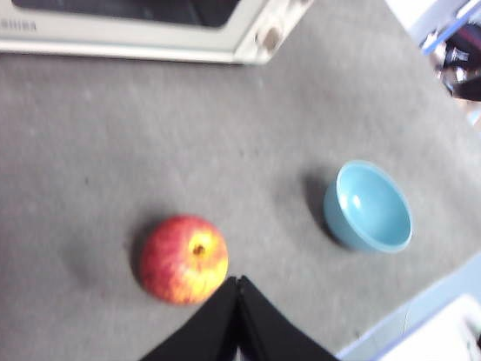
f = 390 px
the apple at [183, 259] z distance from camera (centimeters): 34.1
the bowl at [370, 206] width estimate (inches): 4.3
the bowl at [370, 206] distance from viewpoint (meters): 0.532
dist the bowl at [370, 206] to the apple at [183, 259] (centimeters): 29.9
